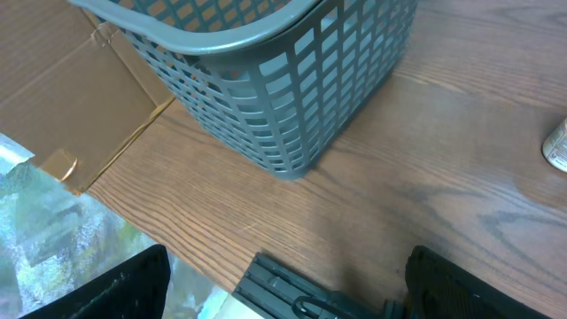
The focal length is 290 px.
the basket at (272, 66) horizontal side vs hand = Left
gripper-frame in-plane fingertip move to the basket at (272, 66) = Left: 1 centimeter / up: 4 centimeters
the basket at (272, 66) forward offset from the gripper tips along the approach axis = 17 centimeters
